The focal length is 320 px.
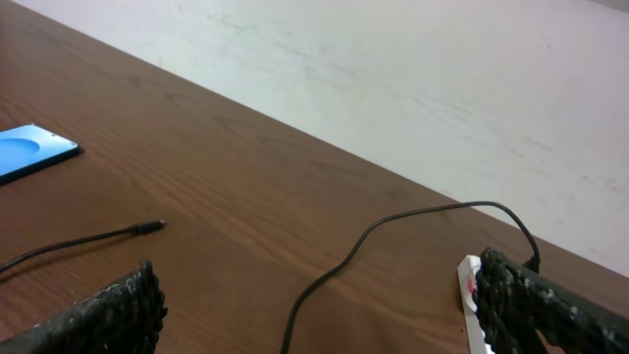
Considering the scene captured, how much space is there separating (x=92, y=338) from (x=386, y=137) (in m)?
0.571

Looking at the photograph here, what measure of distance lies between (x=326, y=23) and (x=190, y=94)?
0.954 ft

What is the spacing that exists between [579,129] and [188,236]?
0.589 meters

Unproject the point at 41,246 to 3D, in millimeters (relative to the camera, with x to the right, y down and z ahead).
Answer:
(-224, 59, 262)

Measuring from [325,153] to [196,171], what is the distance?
24.6 cm

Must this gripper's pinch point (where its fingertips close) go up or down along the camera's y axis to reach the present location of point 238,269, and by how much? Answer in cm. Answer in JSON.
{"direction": "down", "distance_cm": 5.5}

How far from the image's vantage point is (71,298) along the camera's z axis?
0.234m

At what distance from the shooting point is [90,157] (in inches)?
14.69

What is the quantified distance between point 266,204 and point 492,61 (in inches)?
16.39

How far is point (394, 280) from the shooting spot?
359 mm

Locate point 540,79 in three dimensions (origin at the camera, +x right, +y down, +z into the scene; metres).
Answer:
(0.354, -0.149, 0.489)

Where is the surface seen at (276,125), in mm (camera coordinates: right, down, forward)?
(-68, -98, 623)

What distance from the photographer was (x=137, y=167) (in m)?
0.386

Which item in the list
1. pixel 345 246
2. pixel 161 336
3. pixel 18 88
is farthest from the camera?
pixel 18 88

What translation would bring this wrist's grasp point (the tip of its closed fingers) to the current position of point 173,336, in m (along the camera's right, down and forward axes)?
(-0.102, 0.084, 0.139)

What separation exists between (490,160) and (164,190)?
0.520m

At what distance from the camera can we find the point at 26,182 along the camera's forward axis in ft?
1.028

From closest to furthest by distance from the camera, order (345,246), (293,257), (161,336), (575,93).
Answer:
(161,336), (293,257), (345,246), (575,93)

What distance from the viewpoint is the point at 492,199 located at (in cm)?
57.9

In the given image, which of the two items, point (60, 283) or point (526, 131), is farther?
point (526, 131)

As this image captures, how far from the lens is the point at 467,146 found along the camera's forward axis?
0.558 meters

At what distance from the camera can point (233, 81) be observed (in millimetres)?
647

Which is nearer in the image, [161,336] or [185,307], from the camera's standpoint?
[161,336]

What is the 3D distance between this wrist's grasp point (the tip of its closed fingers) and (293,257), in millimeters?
253

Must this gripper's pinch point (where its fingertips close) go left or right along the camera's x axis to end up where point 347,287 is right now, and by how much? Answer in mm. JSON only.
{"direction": "right", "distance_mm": 37}

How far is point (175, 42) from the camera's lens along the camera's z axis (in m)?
0.653
